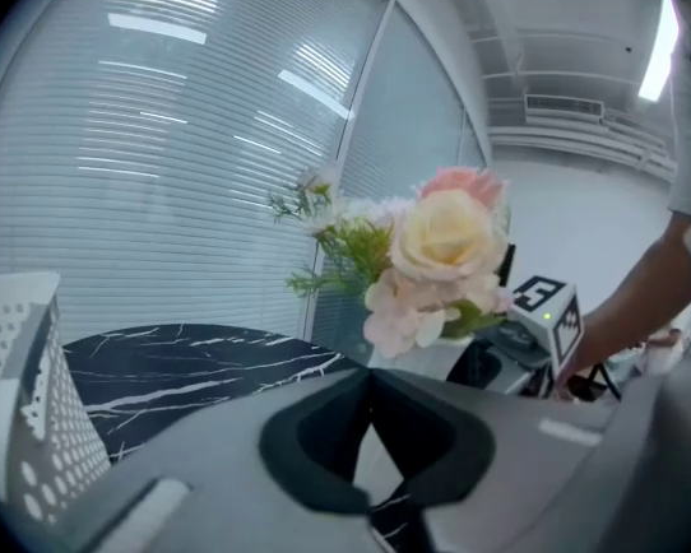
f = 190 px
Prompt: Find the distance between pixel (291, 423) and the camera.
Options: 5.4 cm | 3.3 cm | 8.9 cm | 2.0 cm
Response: 5.4 cm

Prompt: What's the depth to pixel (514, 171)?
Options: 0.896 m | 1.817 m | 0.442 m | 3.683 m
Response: 1.817 m

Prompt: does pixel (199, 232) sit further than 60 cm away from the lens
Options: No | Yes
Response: No

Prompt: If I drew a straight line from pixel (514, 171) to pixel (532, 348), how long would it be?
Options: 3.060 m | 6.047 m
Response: 3.060 m

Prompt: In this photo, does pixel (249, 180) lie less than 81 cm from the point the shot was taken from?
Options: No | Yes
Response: Yes

